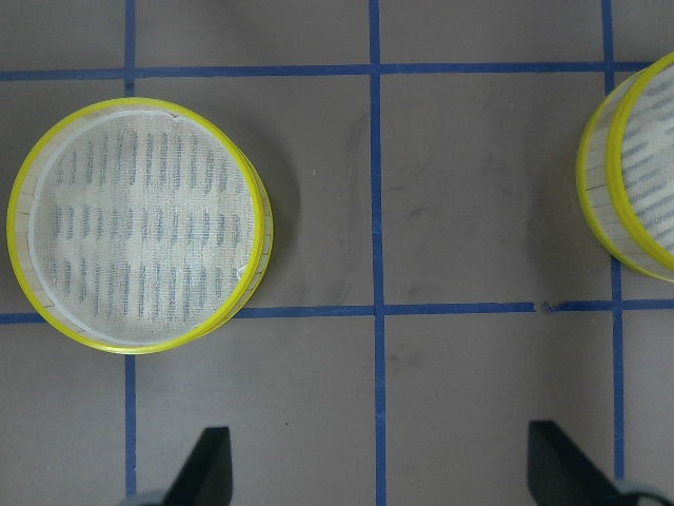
The spot at 512,319 sits 48cm from the camera.
The spot at 639,73 sits 47cm from the camera.
The spot at 448,78 sits 48cm from the camera.
The spot at 400,28 sits 48cm from the camera.
The spot at 199,399 sits 47cm from the camera.
The spot at 110,228 sits 44cm from the camera.
